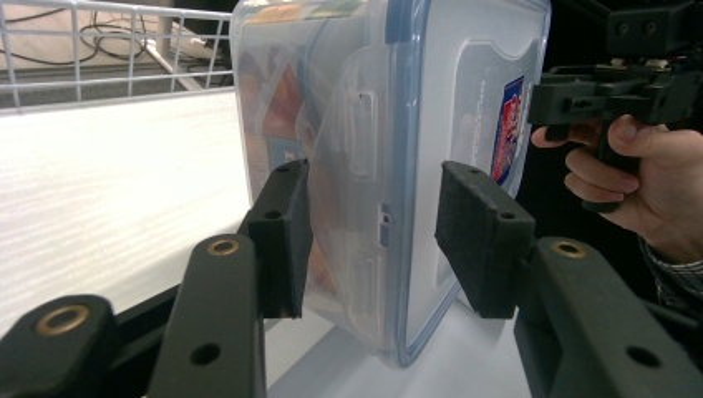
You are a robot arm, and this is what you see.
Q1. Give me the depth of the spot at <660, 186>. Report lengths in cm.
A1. Looks like 25.1 centimetres.

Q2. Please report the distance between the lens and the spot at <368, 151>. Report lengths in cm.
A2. Close to 11.5 centimetres.

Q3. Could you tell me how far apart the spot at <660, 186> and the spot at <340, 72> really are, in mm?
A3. Approximately 261 millimetres.

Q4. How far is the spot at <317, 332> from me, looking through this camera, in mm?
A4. Around 357 millimetres.

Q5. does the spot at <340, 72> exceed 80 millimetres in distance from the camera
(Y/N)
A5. Y.

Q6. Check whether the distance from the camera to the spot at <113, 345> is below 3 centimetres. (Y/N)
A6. N.

